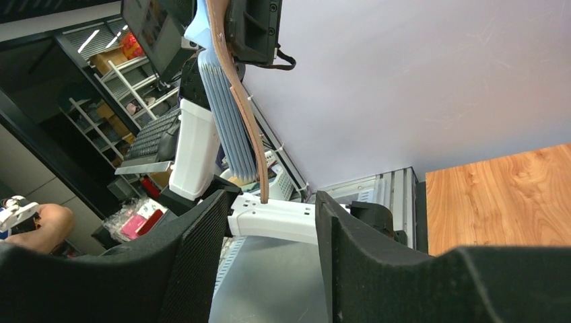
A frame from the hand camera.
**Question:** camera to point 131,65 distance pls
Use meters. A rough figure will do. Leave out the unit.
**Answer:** 3.89

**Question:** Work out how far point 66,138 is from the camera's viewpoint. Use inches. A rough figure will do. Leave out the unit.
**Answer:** 146

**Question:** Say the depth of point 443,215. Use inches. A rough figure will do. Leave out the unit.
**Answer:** 21

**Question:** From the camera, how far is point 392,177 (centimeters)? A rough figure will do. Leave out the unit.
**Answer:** 72

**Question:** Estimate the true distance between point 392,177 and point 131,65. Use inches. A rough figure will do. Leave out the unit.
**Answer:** 163

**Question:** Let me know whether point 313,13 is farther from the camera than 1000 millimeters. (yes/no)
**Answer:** No.

